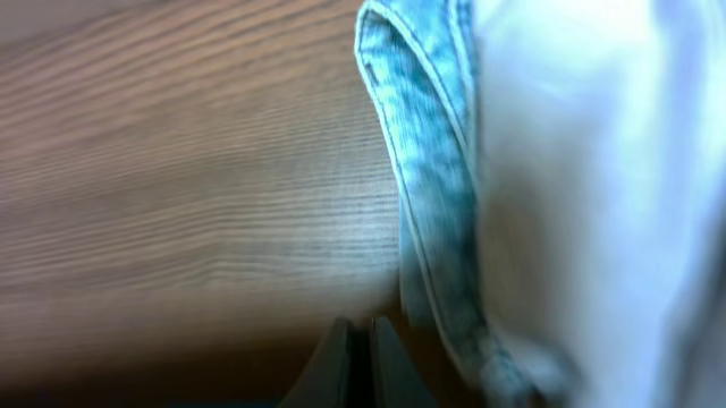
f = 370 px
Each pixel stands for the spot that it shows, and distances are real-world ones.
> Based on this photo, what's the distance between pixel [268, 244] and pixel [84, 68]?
6.8 in
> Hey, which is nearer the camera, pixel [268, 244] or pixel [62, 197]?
pixel [268, 244]
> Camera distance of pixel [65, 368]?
9.0 in
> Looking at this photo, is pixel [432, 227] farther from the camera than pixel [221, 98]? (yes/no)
no
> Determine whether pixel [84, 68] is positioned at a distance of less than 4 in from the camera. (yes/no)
no
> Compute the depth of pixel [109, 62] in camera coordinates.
9.1 in
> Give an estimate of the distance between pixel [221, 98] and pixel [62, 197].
5.0 in
